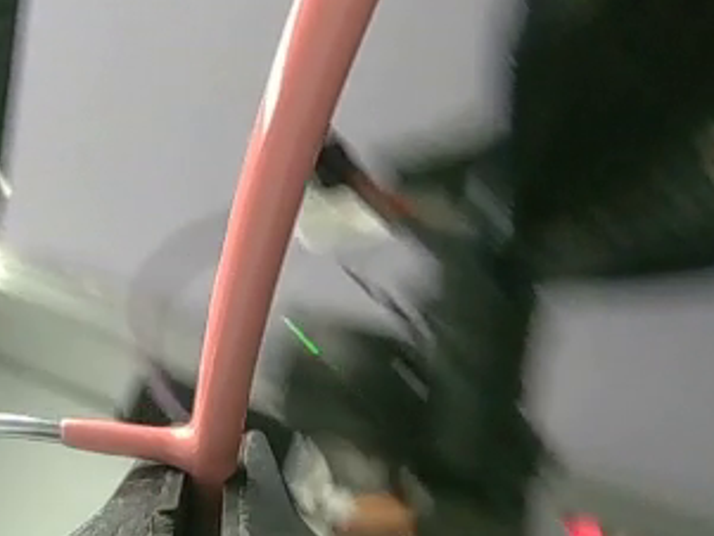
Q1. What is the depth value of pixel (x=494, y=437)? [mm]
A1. It's roughly 436 mm from the lens.

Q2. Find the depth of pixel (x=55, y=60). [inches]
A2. Estimated at 30.2 in.

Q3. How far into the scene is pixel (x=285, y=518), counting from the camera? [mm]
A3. It's about 99 mm away.

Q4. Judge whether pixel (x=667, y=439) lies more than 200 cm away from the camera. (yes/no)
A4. no

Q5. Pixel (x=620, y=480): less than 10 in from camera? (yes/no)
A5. no

